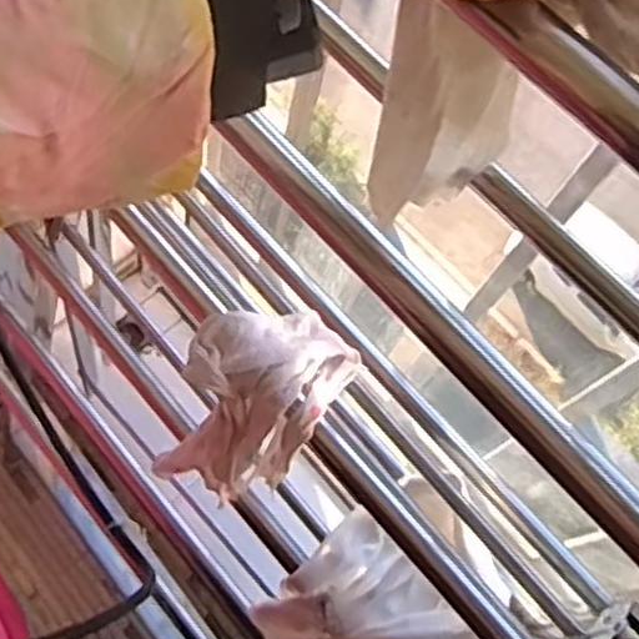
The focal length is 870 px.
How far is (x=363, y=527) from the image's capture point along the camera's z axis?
0.618 metres

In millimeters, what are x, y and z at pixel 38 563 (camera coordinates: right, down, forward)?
(-412, 355, 1246)

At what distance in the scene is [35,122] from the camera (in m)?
0.190

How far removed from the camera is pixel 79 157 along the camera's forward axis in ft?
0.680

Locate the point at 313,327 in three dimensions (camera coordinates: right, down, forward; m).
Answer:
(-0.005, 0.004, 0.558)

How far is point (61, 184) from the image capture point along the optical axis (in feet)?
0.700

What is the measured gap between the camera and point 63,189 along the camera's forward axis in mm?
216

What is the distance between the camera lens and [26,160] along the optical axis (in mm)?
197

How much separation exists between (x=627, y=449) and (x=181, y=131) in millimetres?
808

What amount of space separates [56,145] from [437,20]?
0.210 m

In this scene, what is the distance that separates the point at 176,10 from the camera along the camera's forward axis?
193 millimetres

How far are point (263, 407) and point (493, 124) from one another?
21.0cm

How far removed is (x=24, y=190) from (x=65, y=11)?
0.049m

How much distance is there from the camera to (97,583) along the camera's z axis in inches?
48.37

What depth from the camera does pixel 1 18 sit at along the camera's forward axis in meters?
0.172

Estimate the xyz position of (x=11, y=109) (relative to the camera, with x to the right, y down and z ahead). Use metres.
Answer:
(-0.069, -0.047, 0.185)

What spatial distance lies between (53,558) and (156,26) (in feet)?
3.897

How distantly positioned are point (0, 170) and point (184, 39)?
5.3 centimetres
